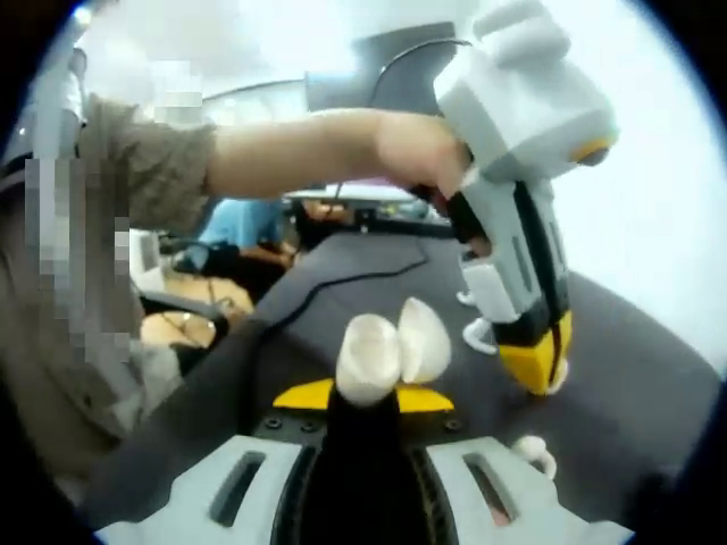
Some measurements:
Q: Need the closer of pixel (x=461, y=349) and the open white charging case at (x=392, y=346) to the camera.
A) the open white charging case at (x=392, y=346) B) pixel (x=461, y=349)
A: A)
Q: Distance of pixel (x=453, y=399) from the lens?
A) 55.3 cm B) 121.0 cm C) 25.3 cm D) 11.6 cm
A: D)
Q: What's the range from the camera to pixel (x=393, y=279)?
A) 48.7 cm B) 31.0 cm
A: B)
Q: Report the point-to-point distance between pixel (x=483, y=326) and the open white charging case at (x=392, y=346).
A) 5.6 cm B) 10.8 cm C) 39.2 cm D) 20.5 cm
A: B)
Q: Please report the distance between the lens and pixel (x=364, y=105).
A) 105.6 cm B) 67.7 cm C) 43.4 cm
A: B)
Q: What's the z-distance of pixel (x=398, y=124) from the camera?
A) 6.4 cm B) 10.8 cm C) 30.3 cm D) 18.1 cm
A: B)
